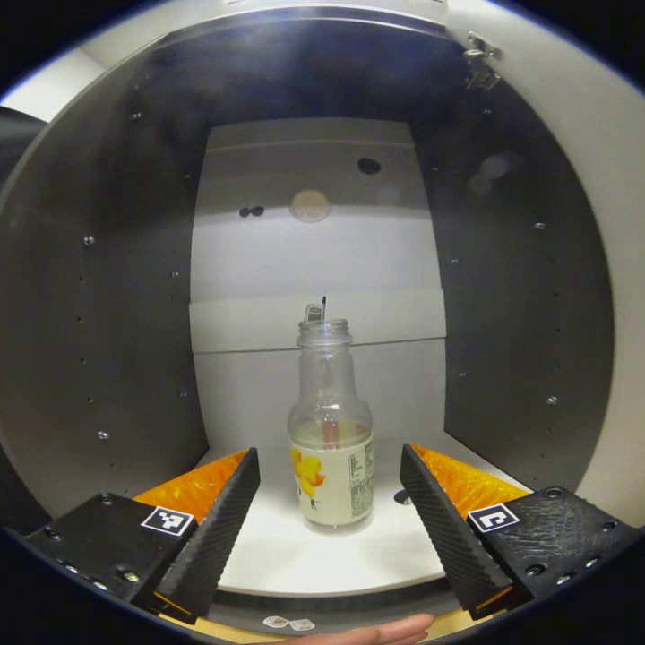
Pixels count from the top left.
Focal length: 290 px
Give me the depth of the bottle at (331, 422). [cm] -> Roughly 18.5 cm
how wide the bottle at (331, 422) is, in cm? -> Roughly 6.0 cm
